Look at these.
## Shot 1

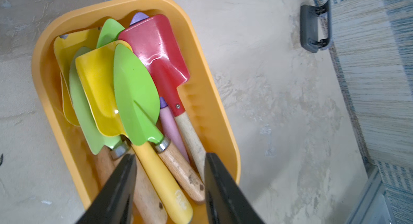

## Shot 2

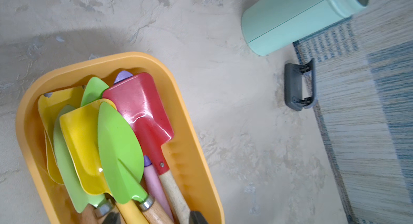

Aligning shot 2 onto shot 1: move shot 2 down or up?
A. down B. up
B
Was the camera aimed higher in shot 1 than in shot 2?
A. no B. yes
A
